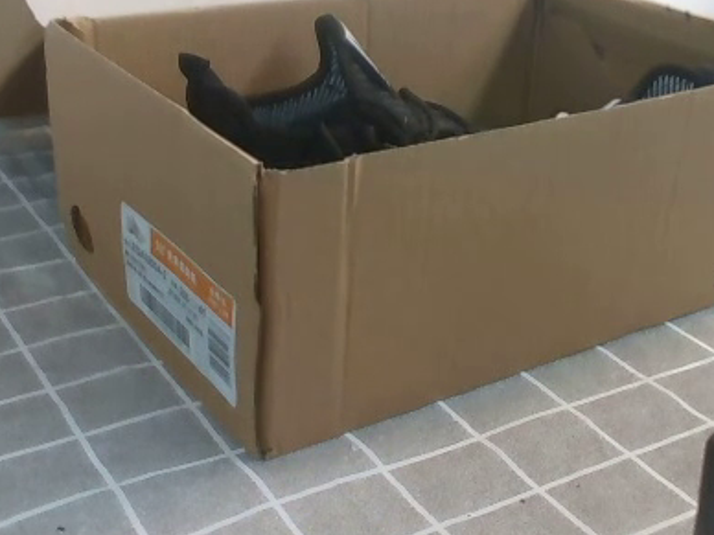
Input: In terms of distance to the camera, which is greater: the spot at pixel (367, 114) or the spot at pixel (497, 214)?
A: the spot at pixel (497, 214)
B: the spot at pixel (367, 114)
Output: B
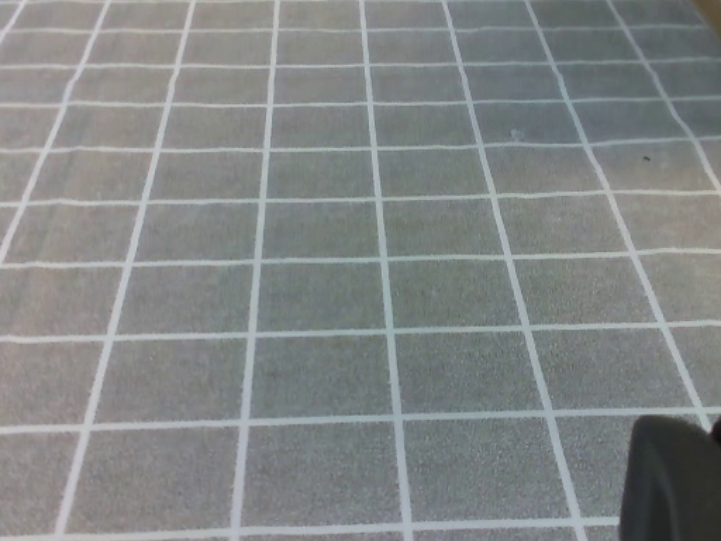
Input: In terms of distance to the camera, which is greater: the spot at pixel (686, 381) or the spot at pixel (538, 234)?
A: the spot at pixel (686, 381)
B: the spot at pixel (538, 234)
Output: B
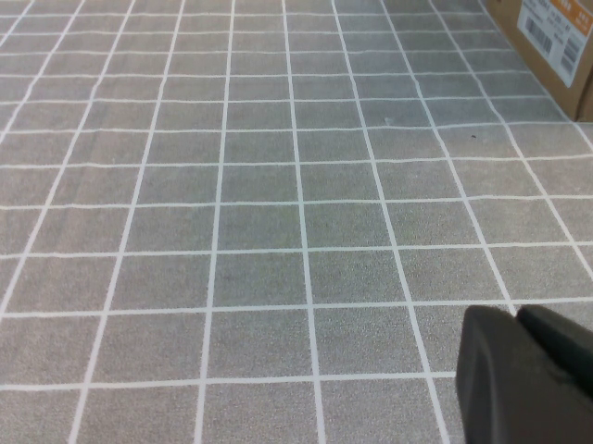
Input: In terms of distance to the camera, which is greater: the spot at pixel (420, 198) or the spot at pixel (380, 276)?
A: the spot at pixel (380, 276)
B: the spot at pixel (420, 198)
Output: B
